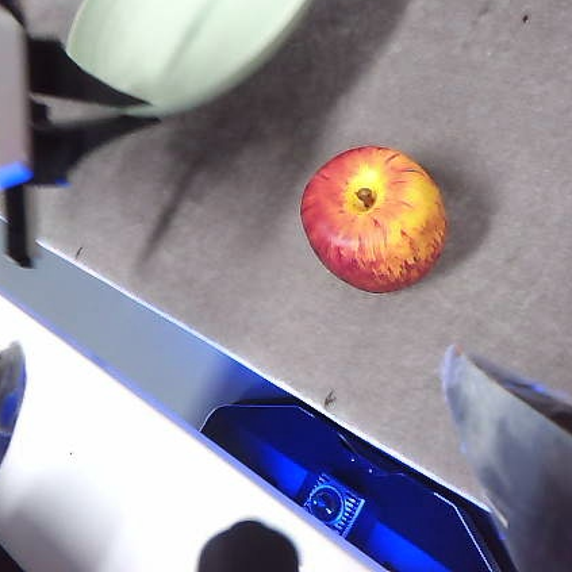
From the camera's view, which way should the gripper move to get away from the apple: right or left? left
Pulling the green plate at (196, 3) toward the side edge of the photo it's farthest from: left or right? right
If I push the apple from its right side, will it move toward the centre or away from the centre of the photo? toward the centre
